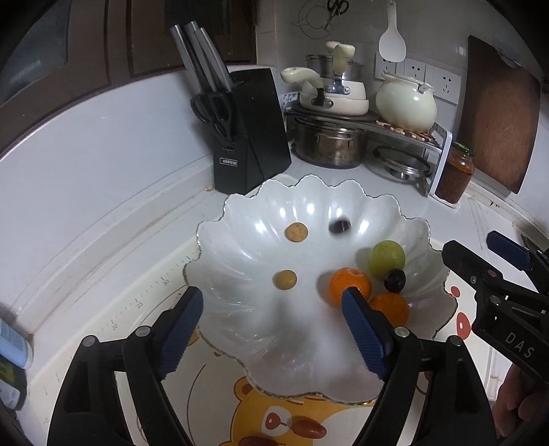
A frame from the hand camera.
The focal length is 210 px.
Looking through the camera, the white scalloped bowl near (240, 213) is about 0.267 m away.
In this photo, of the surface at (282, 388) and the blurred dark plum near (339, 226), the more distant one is the blurred dark plum near (339, 226).
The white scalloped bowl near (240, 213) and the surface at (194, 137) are 0.213 m apart.
